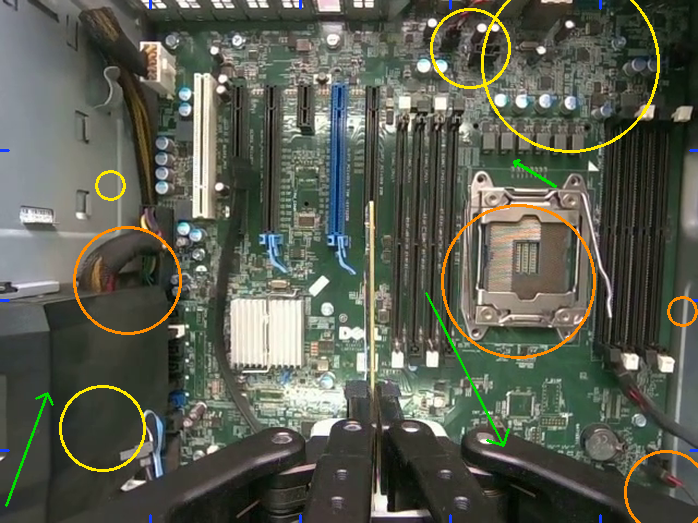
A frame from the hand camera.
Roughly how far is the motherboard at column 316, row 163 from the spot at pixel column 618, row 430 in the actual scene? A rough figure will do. 0.25 metres
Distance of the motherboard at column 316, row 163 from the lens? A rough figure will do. 0.27 metres
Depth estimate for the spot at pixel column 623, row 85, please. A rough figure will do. 0.25 metres
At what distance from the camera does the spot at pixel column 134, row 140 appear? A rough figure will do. 0.26 metres
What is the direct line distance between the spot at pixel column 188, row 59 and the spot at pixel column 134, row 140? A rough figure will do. 0.06 metres
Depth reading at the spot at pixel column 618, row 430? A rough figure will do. 0.27 metres
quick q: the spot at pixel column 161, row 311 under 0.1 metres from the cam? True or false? False
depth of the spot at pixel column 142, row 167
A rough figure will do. 0.26 metres
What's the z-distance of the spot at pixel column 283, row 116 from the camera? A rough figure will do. 0.26 metres
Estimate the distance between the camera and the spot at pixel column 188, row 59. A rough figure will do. 0.27 metres
